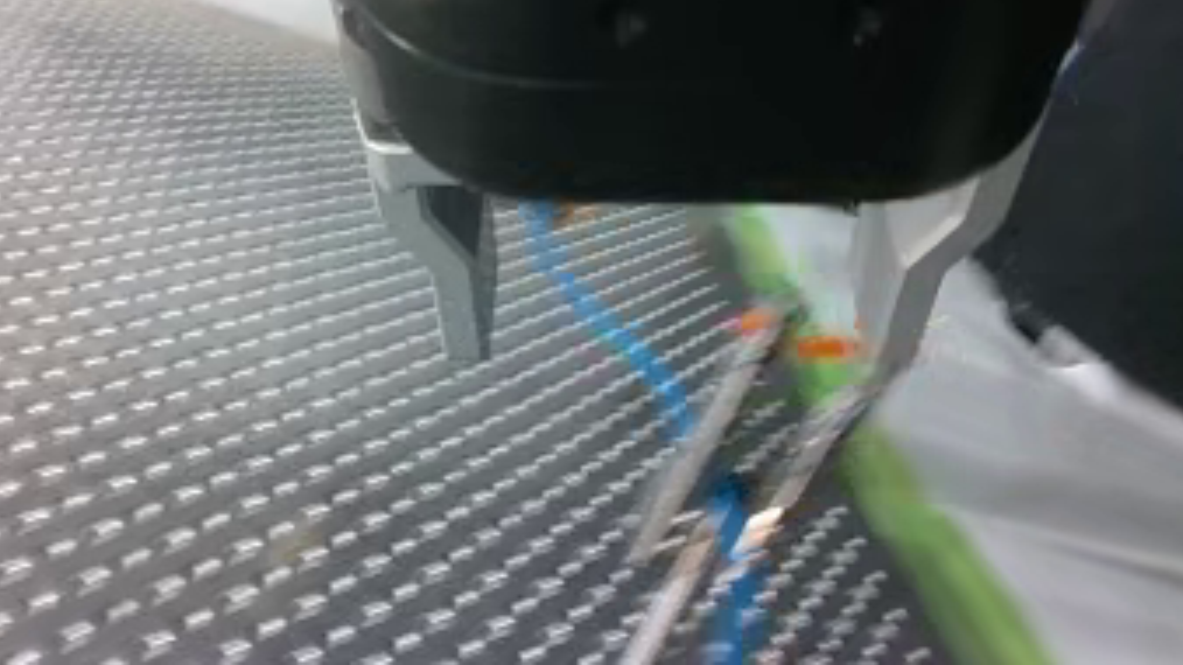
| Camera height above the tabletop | 9 inches |
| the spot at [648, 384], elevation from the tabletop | 0 inches |
